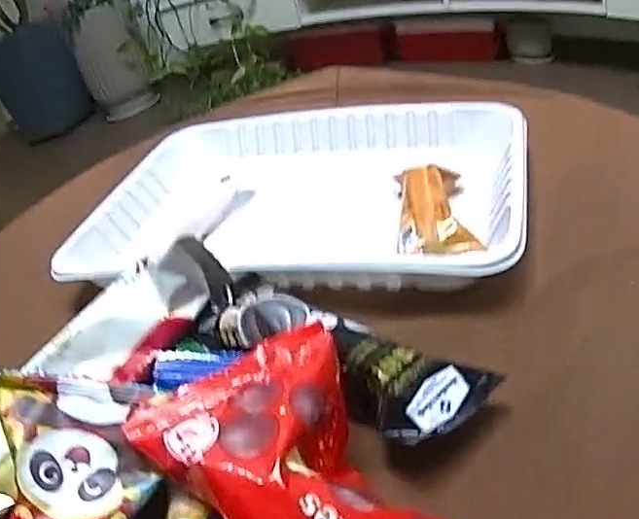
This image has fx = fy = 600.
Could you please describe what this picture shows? It shows a pile of assorted packets on a brown table beside a white tray holding a shiny golden-brown wrapped item and a whitish item, with potted plants behind.
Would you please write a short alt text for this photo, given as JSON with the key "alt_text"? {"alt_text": "A brown table with a white plastic tray and a pile of colourful packets in front of it, with potted plants in the background."}
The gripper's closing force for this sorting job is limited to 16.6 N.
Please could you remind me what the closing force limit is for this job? 16.6 N
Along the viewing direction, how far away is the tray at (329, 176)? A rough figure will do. 17 inches
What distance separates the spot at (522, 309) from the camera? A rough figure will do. 11 inches
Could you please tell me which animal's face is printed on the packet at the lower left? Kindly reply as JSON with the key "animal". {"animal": "panda"}
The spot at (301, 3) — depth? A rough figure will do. 81 inches
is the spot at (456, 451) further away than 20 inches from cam no
